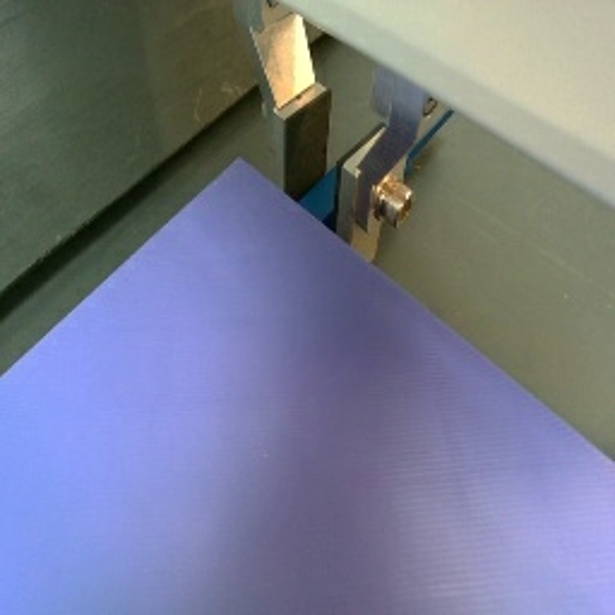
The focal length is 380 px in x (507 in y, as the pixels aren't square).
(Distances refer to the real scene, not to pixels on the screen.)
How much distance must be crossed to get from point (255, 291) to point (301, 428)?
0.026 meters

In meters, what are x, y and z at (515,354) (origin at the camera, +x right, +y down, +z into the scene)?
(0.078, 0.012, 0.136)

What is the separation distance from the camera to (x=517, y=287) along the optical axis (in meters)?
0.149

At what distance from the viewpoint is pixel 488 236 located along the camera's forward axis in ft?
0.529

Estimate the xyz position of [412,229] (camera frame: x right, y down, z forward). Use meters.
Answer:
(0.049, -0.027, 0.164)

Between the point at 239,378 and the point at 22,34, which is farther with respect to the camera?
the point at 22,34

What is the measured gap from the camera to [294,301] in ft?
0.268

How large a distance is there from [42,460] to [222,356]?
0.035 m

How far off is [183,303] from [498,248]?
13.4cm

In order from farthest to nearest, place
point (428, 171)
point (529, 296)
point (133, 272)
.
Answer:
point (428, 171) → point (529, 296) → point (133, 272)

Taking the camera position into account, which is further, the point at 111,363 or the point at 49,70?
the point at 49,70

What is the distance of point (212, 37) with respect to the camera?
19.0cm

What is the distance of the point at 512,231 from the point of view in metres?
0.162

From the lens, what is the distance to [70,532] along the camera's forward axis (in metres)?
0.063

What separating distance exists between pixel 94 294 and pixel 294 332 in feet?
0.151

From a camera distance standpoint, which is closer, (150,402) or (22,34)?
(150,402)

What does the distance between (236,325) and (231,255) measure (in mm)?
15

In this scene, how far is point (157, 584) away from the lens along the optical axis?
59 mm

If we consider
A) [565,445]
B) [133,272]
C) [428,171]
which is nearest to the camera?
[565,445]

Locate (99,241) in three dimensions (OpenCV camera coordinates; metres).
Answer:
(-0.090, -0.023, 0.168)

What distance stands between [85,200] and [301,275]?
12.3 cm

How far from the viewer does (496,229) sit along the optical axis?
0.534ft

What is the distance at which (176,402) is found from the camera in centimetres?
7.2
